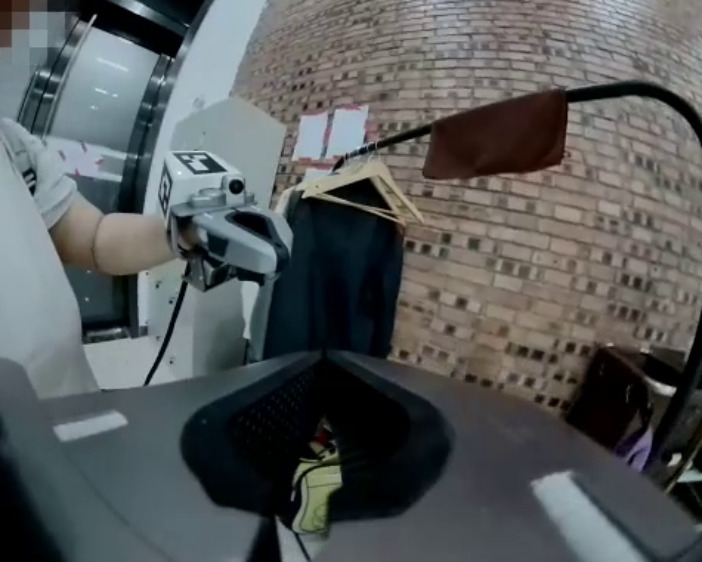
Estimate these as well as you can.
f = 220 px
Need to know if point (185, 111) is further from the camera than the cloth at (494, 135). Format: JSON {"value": true}
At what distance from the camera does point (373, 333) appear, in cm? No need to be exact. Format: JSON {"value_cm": 85}
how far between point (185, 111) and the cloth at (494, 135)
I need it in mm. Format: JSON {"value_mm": 2163}
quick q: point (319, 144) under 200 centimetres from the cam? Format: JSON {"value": true}
